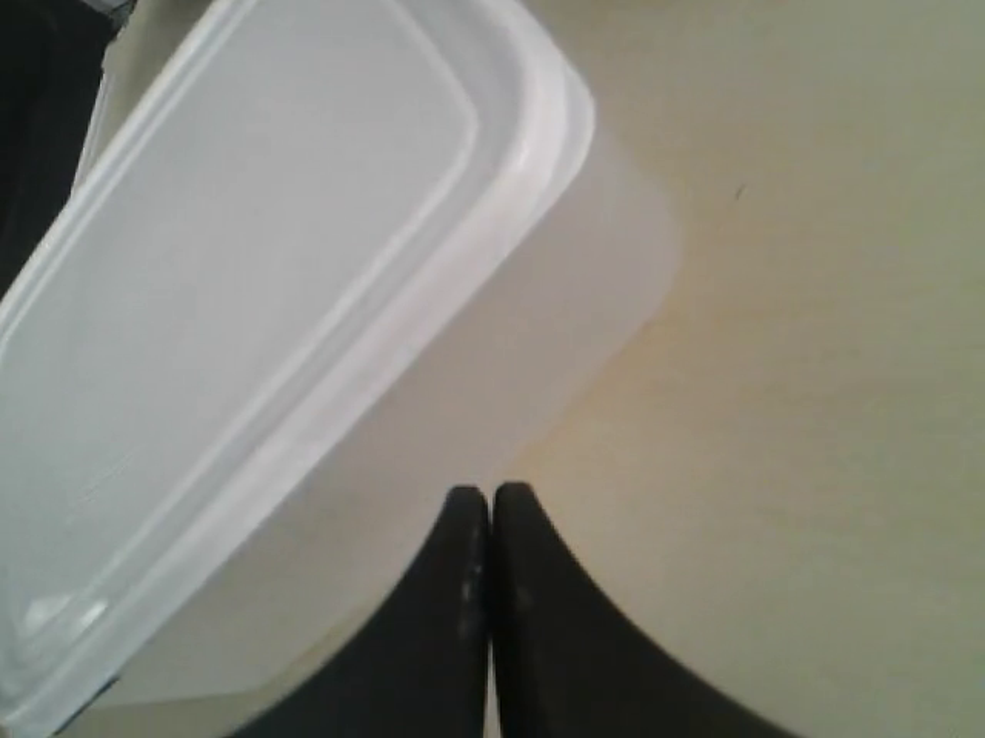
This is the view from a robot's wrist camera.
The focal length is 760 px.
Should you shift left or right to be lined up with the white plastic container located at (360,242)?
Left.
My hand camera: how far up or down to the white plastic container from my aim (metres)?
0.039 metres up.
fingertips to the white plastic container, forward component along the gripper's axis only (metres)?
0.038 metres.
